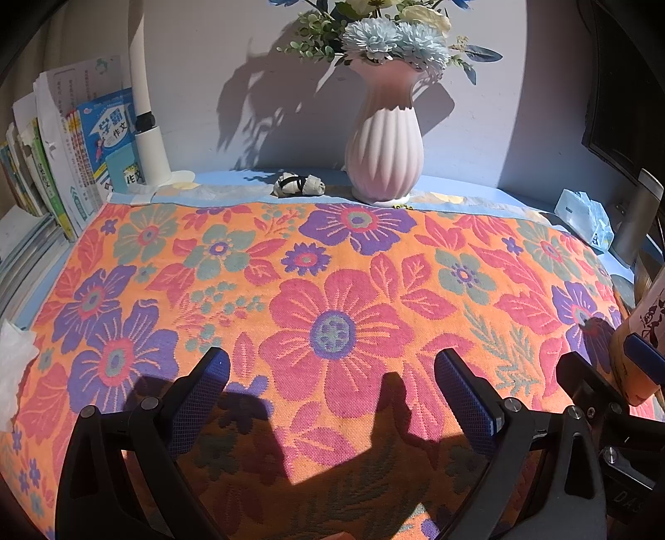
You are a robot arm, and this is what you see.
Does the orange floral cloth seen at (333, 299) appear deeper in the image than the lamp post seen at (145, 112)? No
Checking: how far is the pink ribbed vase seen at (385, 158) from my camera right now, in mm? About 237 mm.
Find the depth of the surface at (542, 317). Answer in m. I'd estimate 0.162 m.
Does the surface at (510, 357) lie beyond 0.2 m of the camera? No
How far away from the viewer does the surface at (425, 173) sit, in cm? Somewhere near 38.4 cm.
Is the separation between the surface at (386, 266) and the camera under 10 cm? No
